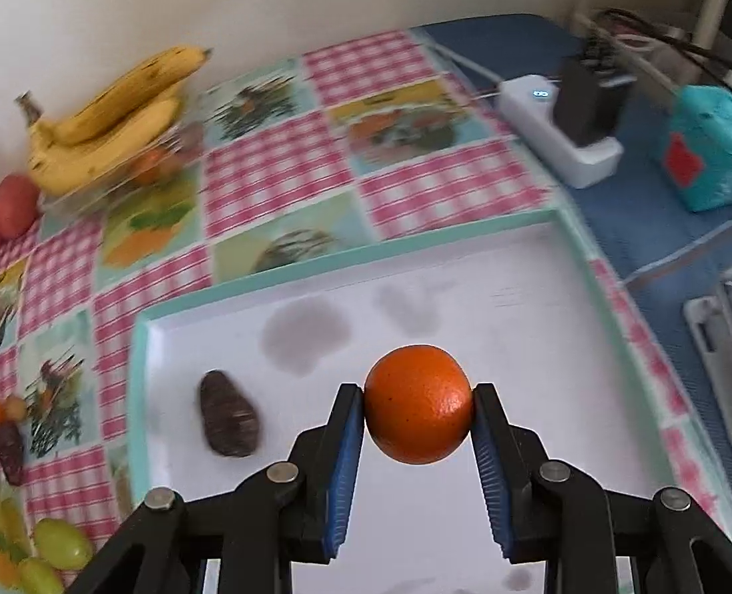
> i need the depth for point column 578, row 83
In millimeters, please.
226 mm
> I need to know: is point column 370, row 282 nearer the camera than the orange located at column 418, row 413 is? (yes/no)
no
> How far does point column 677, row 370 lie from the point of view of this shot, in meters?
0.205 m
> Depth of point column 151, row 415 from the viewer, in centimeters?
23.7 cm
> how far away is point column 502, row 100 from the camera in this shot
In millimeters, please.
314 mm
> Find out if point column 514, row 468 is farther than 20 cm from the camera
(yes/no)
no
